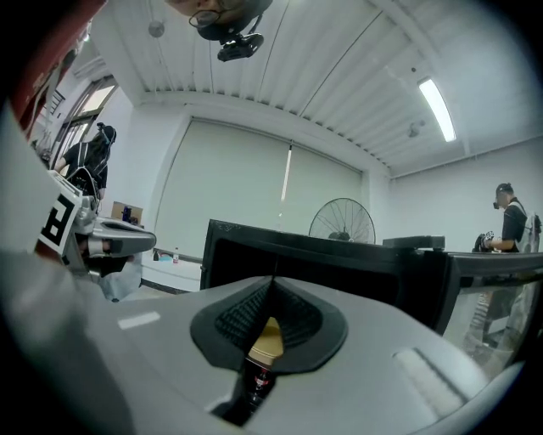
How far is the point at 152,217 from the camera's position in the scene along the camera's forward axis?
1.345 meters

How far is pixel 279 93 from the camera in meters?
1.469

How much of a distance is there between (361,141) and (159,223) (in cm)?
368.9

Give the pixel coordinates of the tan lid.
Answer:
[266,337]

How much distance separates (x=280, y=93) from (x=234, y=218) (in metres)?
1.949

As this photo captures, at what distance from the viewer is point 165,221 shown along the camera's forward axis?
1.469 metres

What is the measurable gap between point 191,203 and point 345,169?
9.540 feet

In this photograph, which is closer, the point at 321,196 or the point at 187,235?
the point at 187,235

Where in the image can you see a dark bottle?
[254, 377]

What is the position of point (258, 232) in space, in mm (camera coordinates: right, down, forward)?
(-21, 34, 213)

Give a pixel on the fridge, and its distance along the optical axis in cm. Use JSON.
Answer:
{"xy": [322, 260], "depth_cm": 15.9}

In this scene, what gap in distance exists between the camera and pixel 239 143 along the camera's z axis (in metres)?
1.843

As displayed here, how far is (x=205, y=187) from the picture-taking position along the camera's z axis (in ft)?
5.452

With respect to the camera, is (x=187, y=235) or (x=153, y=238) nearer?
(x=153, y=238)

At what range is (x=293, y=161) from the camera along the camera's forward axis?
2.078m

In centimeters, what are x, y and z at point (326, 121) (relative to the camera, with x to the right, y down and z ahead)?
(93.8, -155.0, 180.3)

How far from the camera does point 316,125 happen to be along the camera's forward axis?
1.936 m

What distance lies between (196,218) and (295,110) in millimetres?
2243

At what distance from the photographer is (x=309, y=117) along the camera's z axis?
6.009ft

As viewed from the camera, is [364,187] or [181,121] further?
[364,187]
